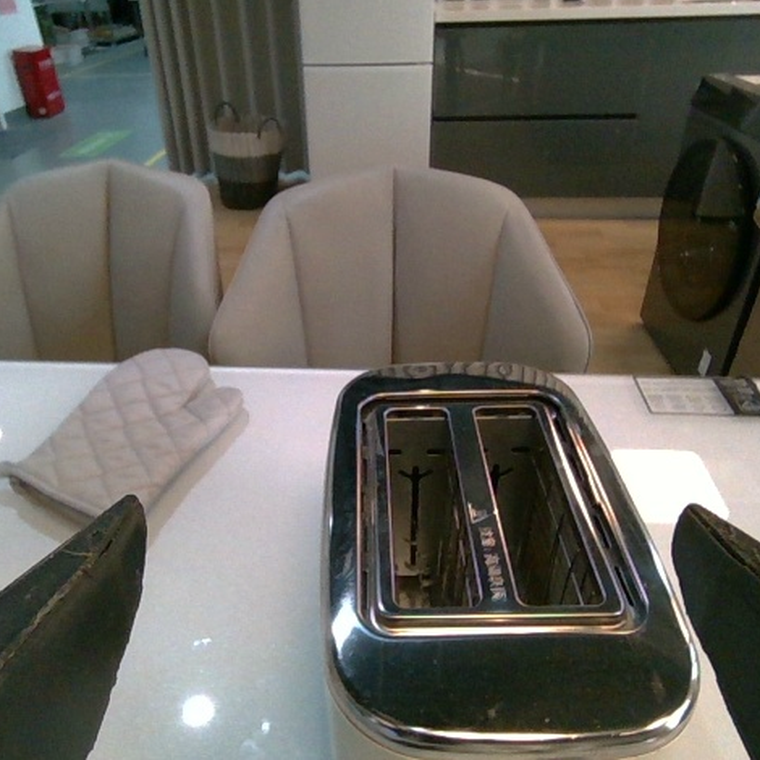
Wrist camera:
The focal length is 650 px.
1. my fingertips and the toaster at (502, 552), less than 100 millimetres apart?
no
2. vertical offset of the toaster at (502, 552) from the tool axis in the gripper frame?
down by 146 millimetres
